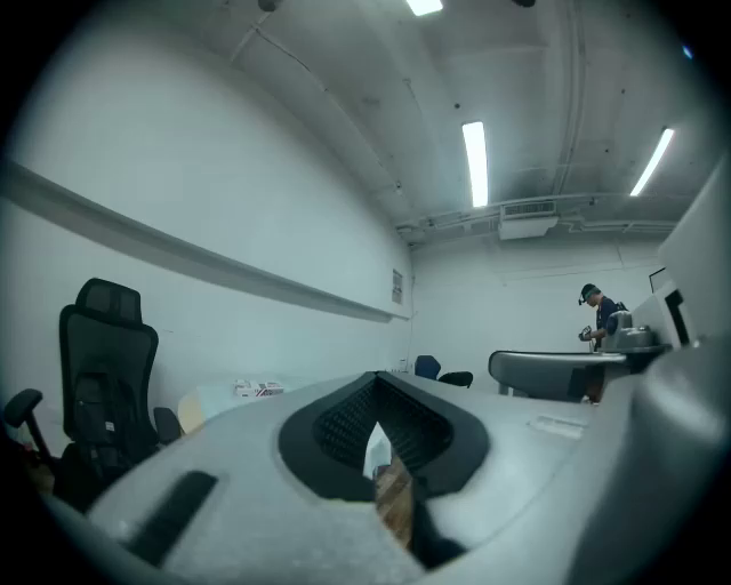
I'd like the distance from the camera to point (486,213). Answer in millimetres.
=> That's 2396 millimetres.
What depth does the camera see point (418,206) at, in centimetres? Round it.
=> It's about 266 centimetres away.
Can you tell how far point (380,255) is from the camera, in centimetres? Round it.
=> That's 250 centimetres.
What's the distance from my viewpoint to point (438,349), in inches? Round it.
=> Approximately 115 inches.
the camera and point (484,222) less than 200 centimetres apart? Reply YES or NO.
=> NO
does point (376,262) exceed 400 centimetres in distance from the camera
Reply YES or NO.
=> NO
